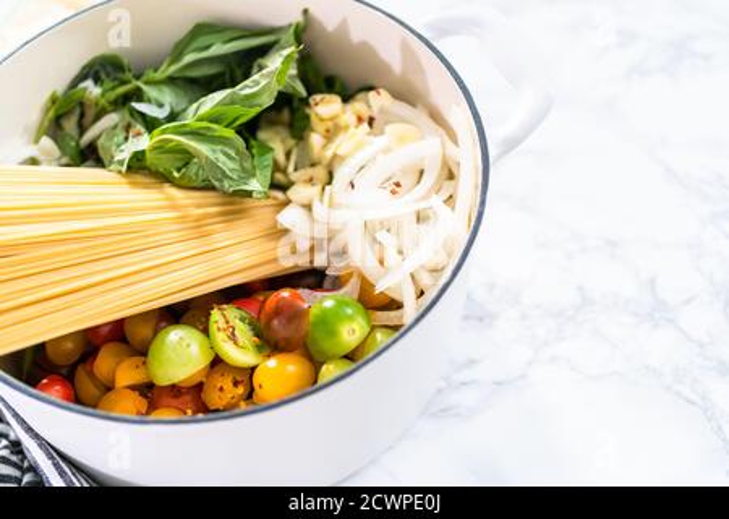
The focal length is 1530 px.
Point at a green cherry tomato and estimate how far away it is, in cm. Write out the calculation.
Position in the image: (336, 326)
Edges: (313, 356), (355, 300)
Apparent size = sqrt((355 - 313)^2 + (356 - 300)^2) = 70 px
Real size: about 3.1 cm
Depth = focal length * real size / apparent size = 1530 * 3.1 / 70 = 67.8 cm
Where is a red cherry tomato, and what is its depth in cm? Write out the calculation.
Position in the image: (285, 320)
Edges: (284, 289), (287, 351)
Apparent size = sqrt((287 - 284)^2 + (351 - 289)^2) = 62 px
Real size: about 2.8 cm
Depth = focal length * real size / apparent size = 1530 * 2.8 / 62 = 69.1 cm
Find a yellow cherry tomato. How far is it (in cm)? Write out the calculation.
Position in the image: (282, 377)
Edges: (253, 390), (313, 365)
Apparent size = sqrt((313 - 253)^2 + (390 - 365)^2) = 65 px
Real size: about 2.9 cm
Depth = focal length * real size / apparent size = 1530 * 2.9 / 65 = 68.3 cm
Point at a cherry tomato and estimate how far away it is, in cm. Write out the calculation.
Position in the image: (179, 354)
Edges: (149, 372), (206, 336)
Apparent size = sqrt((206 - 149)^2 + (372 - 336)^2) = 67 px
Real size: about 3.0 cm
Depth = focal length * real size / apparent size = 1530 * 3.0 / 67 = 68.5 cm
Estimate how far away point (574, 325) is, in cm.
76.5
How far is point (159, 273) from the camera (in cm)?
71.2
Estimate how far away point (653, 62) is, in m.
0.889
